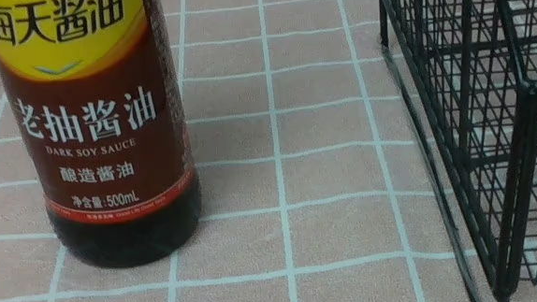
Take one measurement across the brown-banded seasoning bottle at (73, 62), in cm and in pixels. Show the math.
True size ≈ 6.5 cm
Edge pixels: (4, 87), (166, 31)
Apparent size = √((166 − 4)² + (87 − 31)²) = 171 px
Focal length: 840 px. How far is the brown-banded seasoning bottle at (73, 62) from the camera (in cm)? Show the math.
Distance from the camera = focal length × true size ÷ apparent size = 840 × 6.5 ÷ 171 = 31.9 cm
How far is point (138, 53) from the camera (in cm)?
31.6
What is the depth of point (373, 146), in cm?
43.3
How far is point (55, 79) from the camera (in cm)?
30.9
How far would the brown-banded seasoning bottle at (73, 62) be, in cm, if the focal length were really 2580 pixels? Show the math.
Distance from the camera = focal length × true size ÷ apparent size = 2580 × 6.5 ÷ 171 = 98.1 cm
